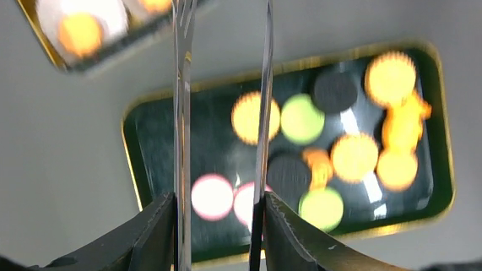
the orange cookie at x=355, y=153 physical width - 0.047 metres.
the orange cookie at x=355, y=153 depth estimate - 0.332 metres.
